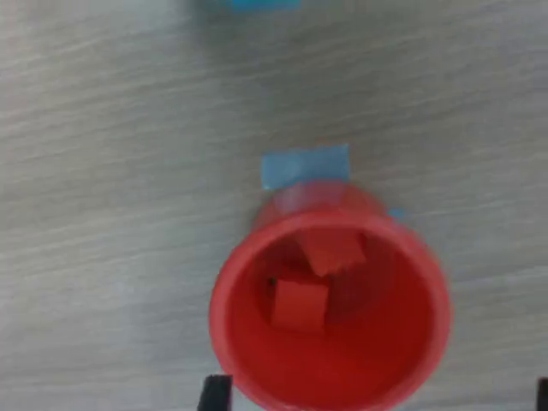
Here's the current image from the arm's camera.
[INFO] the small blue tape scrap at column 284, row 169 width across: 16 millimeters
